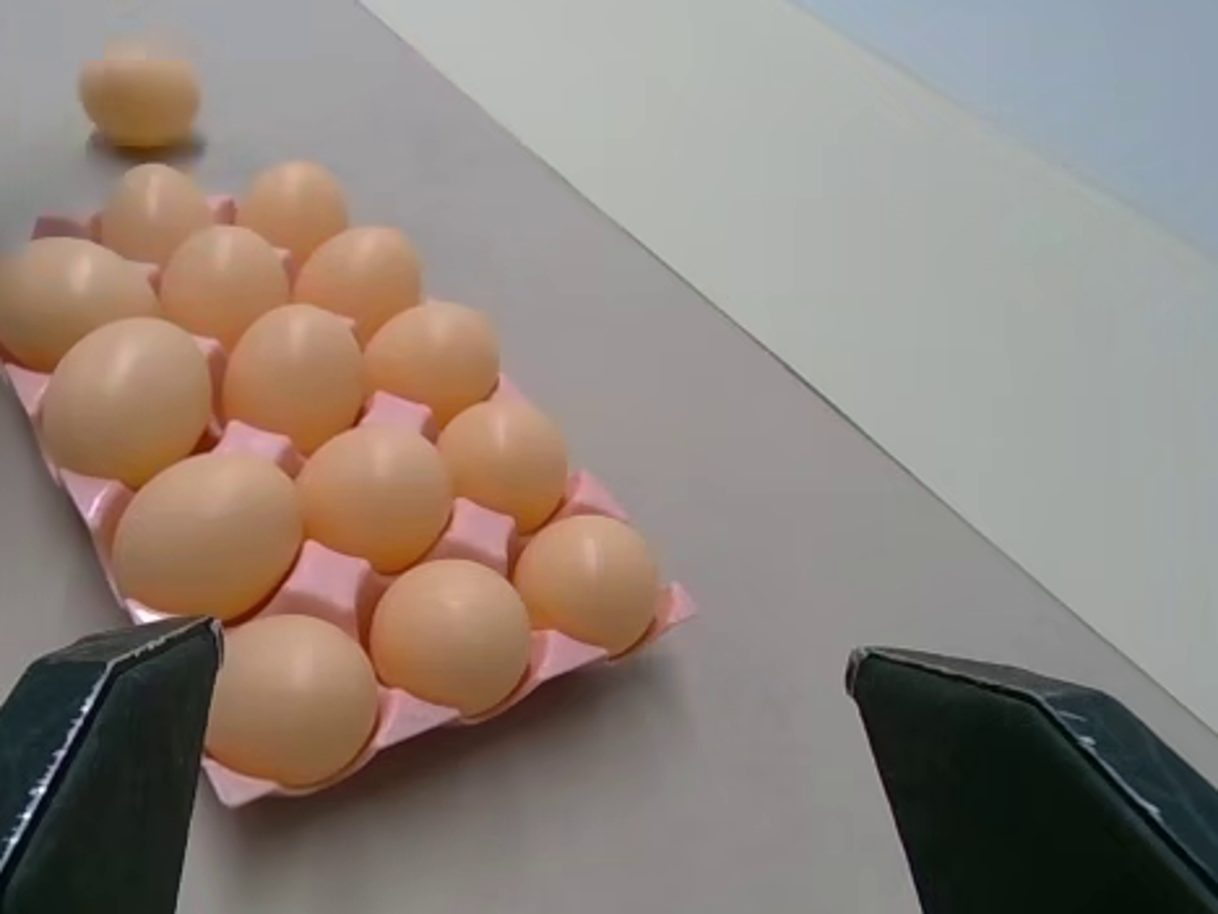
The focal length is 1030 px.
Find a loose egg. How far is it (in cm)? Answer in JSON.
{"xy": [139, 95], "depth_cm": 41.4}
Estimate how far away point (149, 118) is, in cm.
42.1
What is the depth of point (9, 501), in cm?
29.1
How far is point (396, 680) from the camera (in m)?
0.241
